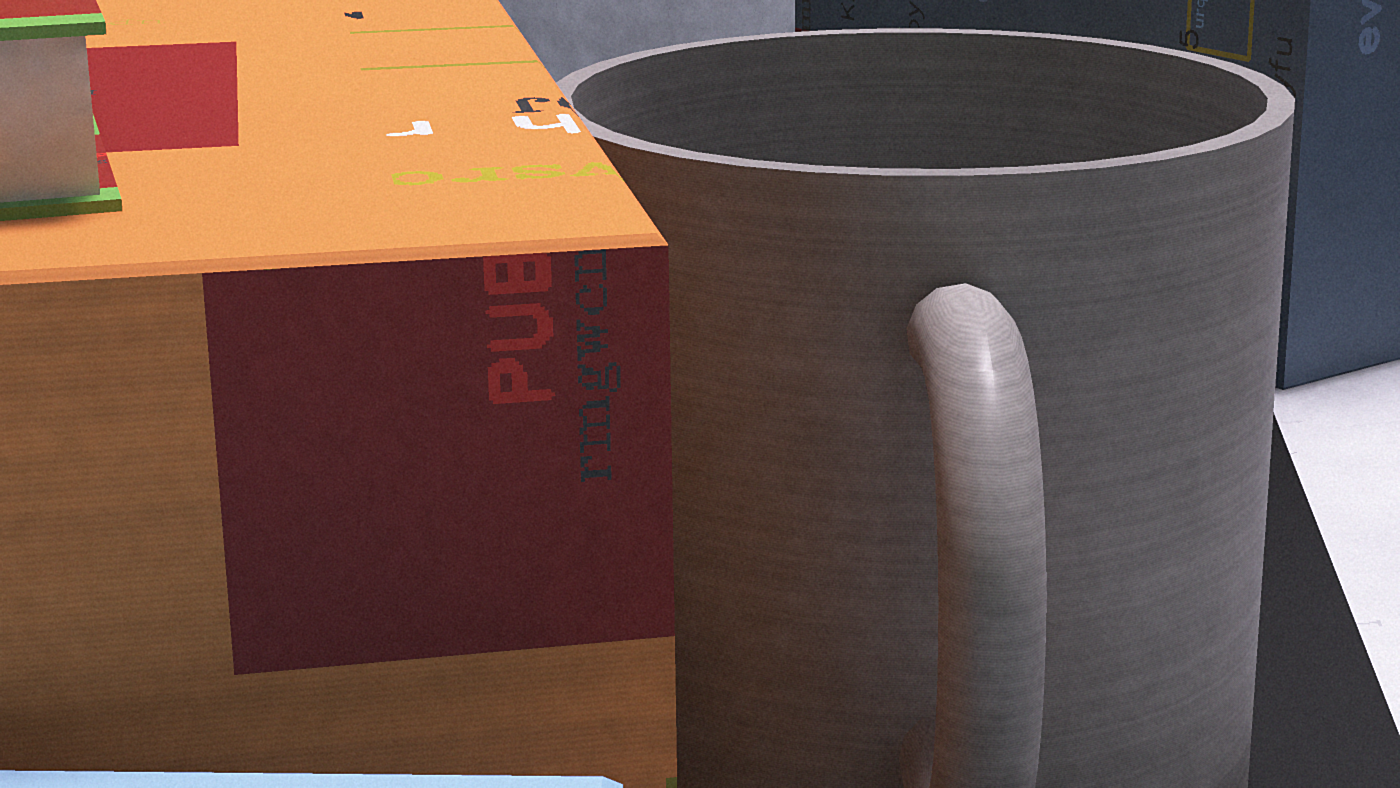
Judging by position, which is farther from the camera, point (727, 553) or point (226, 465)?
point (727, 553)

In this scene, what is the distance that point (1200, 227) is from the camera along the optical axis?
246 mm

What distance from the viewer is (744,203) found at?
0.24 m

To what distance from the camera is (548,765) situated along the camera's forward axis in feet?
0.62

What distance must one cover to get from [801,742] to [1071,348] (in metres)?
0.05

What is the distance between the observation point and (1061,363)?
24.3 centimetres

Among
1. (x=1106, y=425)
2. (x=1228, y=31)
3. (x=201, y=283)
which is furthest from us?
(x=1228, y=31)

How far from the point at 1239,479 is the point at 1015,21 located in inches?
9.07

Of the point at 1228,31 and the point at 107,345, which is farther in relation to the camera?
the point at 1228,31

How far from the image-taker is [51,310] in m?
0.17

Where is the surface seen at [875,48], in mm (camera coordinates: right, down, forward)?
(23, -46, 314)

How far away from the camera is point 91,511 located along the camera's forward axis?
0.577 feet

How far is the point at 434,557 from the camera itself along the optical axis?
0.18 meters

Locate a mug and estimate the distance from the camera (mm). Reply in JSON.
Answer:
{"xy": [846, 409], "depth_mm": 244}

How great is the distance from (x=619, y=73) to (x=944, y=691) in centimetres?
10.8

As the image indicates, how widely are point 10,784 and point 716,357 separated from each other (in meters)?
0.10

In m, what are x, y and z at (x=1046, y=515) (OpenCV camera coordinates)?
(0.036, 0.013, 0.248)

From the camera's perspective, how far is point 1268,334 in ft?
0.87
